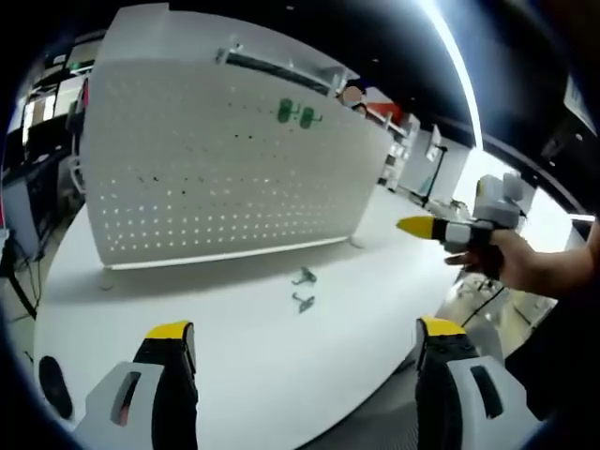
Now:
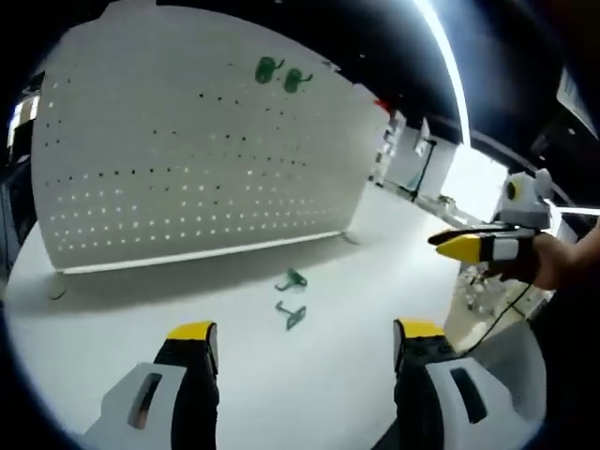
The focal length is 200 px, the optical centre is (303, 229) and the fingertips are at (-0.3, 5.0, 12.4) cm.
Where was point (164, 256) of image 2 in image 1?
[193, 257]
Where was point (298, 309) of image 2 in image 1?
[308, 301]
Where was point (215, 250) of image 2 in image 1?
[234, 253]
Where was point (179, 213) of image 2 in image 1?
[206, 224]
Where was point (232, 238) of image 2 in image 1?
[250, 243]
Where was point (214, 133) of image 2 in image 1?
[236, 160]
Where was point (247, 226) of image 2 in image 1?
[263, 234]
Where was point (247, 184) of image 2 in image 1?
[264, 201]
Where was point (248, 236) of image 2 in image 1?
[264, 242]
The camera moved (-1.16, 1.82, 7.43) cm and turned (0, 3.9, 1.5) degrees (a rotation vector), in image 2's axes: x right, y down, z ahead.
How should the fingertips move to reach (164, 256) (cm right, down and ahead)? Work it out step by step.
In image 1: (193, 257)
Lens distortion: too large to triangulate
Depth by eye ≈ 26.6 cm
Right of the camera ≈ -22.5 cm
Down from the camera ≈ 4.4 cm
From the fingertips = (right, down, depth) - fingertips = (-22.5, 4.4, 26.6) - (-0.3, 5.0, 12.4) = (-22.2, -0.6, 14.2) cm
If I closed now, would that point be between the fingertips? no
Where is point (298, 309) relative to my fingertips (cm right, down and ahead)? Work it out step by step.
In image 1: (308, 301)
Lens distortion: small
Corrected for the turn = (308, 301) rotated by (0, -3.9, -1.5) degrees = (296, 301)
Disparity in y = 301 - 309 = -8 px, too small to triangulate
Depth by eye ≈ 28.6 cm
Right of the camera ≈ -0.7 cm
Down from the camera ≈ 12.1 cm
From the fingertips = (right, down, depth) - fingertips = (-0.7, 12.1, 28.6) - (-0.3, 5.0, 12.4) = (-0.4, 7.1, 16.2) cm
If I closed now, would that point be between the fingertips? no
